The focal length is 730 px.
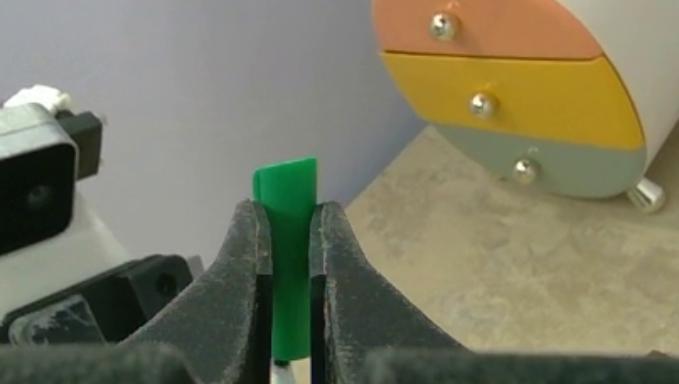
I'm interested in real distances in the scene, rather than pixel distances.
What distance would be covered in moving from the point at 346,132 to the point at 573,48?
0.39 metres

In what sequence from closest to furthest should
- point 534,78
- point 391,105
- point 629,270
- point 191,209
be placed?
point 534,78, point 629,270, point 191,209, point 391,105

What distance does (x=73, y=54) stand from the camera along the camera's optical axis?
0.66 metres

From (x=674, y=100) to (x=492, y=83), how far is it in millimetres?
125

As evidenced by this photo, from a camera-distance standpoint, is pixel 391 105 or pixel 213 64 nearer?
pixel 213 64

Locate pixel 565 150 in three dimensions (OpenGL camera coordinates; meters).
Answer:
(0.169, 0.032, -0.556)

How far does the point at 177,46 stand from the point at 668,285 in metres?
0.48

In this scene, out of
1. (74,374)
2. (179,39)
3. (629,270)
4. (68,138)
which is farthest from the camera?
(179,39)

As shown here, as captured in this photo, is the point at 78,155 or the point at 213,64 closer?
the point at 78,155

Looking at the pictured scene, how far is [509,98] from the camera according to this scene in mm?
543

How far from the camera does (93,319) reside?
22.2cm

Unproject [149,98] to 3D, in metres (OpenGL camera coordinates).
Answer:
(-0.189, 0.093, -0.709)

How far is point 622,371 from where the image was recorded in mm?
35

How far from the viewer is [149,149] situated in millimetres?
724

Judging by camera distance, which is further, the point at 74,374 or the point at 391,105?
the point at 391,105

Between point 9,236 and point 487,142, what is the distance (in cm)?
46.2

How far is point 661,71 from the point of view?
1.616 feet

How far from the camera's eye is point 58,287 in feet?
0.76

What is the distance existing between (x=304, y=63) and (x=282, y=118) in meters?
0.07

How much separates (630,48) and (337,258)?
417mm

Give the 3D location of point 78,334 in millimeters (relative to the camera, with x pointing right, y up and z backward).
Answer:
(-76, -41, -211)

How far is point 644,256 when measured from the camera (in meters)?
0.56

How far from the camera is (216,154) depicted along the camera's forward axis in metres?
0.76
